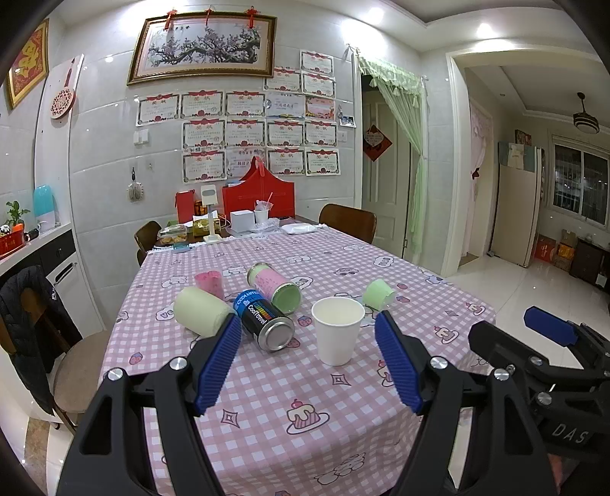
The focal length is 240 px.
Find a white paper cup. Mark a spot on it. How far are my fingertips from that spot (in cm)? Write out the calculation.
Where the fingertips would meet: pixel (306, 316), depth: about 13.1 cm
White paper cup: pixel (336, 330), depth: about 29.0 cm
Forward = object depth - fingertip depth = 29.0 - 13.1 = 15.9 cm
Right of the fingertips: about 3.9 cm
Down from the fingertips: about 6.2 cm
Straight-line distance = sqrt(forward^2 + right^2 + down^2) = sqrt(15.9^2 + 3.9^2 + 6.2^2) = 17.5 cm
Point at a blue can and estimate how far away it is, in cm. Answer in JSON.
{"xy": [262, 320], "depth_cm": 33.7}
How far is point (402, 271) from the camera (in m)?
0.645
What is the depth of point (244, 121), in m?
1.280
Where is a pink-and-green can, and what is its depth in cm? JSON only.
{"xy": [274, 284], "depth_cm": 44.4}
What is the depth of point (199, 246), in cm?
86.9
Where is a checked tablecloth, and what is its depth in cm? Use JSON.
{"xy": [266, 405], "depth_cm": 25.4}
